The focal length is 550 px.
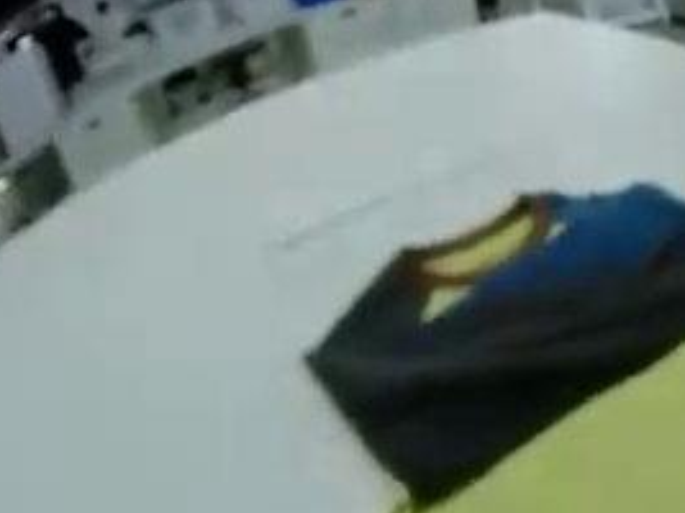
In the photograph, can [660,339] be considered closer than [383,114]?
Yes

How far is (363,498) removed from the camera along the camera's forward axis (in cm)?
28.8

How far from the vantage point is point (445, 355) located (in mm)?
343

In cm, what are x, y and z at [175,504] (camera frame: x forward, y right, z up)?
(33.3, -12.4, -15.5)

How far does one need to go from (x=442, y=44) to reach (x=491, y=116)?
1.500 feet

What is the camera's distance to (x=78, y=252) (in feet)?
2.514

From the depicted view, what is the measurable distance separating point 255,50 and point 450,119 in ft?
13.587

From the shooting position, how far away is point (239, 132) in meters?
0.928

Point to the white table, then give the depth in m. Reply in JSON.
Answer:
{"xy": [78, 411], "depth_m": 0.457}

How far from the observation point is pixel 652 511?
214 millimetres

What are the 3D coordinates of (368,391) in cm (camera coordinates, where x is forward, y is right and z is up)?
(33.9, 1.5, -8.4)

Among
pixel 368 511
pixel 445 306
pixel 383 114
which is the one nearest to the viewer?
pixel 368 511

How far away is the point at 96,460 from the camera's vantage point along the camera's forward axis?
0.396 meters

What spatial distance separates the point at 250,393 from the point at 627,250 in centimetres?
30.3

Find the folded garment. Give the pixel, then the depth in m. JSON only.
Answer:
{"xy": [542, 314], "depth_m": 0.348}

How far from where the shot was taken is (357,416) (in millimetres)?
328

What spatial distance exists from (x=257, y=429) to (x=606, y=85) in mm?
631

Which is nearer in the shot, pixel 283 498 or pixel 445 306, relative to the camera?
pixel 283 498

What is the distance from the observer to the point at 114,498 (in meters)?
0.356
